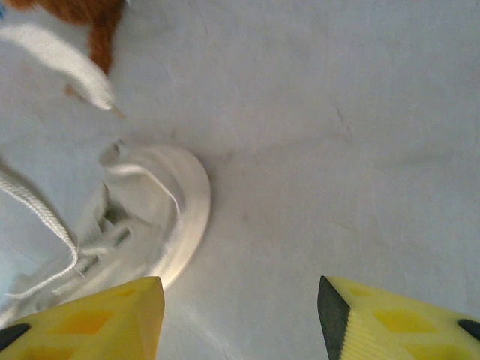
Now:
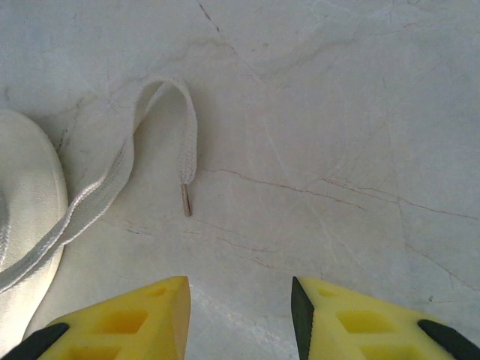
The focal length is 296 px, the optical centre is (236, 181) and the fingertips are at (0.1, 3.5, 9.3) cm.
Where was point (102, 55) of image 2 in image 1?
[256, 126]
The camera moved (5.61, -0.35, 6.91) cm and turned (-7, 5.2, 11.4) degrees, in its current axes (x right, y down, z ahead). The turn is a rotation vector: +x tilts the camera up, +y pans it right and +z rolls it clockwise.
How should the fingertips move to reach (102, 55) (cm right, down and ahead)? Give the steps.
Match in image 1: (256, 126)
Lens distortion: small
Without the rotation = (256, 126) rotated by (7, -5.2, -11.4) degrees = (214, 87)
Parallax in x = 214 − 102 = 112 px
Pixels from centre = 214 − 236 = -22 px
Depth = (focal length × move right − pixels from centre × move ahead) / parallax = (296 × 5.61 − (-22) × 6.91) / 112 = (1660.56 − (-152.02)) / 112 = 1812.58 / 112 = 16.2 cm
Right of the camera = (x − centre x) × depth / focal length = (102 − 236) × 16.2 / 296 = -7.3 cm
Down from the camera = (y − centre y) × depth / focal length = (55 − 181) × 16.2 / 296 = -6.9 cm
From the fingertips = (right, down, depth) − fingertips = (-7.3, -6.9, 16.2) − (0.1, 3.5, 9.3) = (-7.4, -10.4, 6.9) cm
Between the fingers? no
